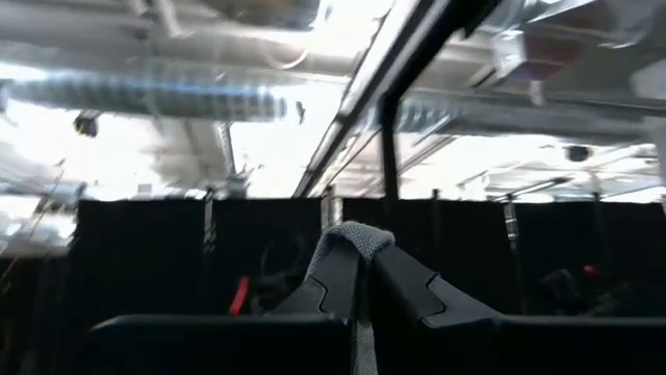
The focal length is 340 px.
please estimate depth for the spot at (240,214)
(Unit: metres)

1.567 metres

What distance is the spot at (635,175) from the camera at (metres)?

4.023 metres

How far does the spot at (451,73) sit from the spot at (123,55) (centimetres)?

273.8 centimetres

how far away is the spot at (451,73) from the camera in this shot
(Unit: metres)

3.078 metres

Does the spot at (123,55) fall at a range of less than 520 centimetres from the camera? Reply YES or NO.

YES

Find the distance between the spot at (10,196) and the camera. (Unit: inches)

159.5 inches

